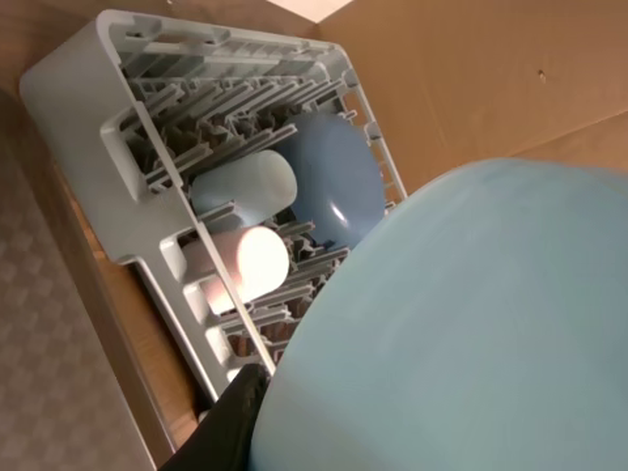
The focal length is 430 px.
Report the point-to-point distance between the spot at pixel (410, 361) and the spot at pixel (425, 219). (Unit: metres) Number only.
0.026
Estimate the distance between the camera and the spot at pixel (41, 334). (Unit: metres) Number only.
0.299
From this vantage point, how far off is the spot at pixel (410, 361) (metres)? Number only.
0.063
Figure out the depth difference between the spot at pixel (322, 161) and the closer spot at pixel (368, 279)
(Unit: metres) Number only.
0.436
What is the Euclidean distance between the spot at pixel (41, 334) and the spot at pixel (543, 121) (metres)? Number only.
0.787
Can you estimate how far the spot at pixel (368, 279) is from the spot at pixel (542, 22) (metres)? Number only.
0.827
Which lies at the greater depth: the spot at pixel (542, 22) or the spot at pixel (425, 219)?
spot at pixel (542, 22)
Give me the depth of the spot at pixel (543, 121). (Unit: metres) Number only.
0.735
